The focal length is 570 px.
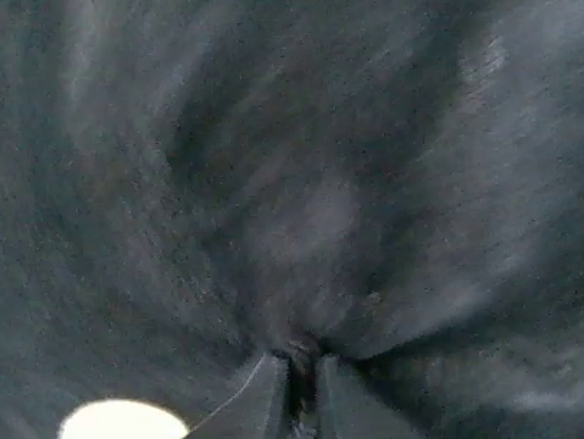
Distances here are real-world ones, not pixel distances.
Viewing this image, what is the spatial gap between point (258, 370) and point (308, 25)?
70 millimetres

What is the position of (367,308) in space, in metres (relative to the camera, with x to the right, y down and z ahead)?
(0.017, 0.021, 0.129)

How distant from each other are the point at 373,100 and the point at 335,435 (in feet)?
0.212

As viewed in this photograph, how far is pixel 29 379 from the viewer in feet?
0.483

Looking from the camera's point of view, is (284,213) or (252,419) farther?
(284,213)

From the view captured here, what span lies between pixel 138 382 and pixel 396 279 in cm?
7.1

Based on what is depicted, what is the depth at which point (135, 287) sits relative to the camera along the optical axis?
0.136m

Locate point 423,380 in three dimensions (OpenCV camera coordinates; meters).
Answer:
(0.031, 0.038, 0.129)

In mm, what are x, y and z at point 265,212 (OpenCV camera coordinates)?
(-6, -1, 127)

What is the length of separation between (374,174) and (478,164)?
2.1 cm

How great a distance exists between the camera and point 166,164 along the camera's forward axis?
12.6 cm

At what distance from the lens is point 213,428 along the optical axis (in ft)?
0.288

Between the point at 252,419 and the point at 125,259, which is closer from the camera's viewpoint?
the point at 252,419

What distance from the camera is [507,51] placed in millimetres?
107

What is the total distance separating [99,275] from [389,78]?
0.081 m

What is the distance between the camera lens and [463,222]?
119 millimetres

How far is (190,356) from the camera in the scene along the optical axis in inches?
5.52

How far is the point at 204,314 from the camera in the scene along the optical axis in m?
0.137

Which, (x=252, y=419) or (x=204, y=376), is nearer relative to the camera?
(x=252, y=419)

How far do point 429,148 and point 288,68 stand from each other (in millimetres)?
32

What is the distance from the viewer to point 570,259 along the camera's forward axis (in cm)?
11.7
